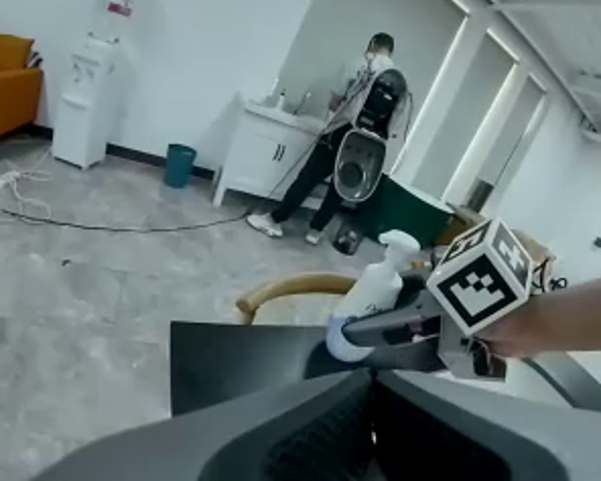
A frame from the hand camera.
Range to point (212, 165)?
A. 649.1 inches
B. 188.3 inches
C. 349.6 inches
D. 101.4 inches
D
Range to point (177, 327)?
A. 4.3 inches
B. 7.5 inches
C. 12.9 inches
C
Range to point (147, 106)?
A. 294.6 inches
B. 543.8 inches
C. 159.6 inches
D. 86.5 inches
D
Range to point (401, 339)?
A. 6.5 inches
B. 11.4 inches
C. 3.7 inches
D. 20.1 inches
B
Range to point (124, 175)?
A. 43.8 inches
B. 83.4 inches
B
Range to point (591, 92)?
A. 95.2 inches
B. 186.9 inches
A
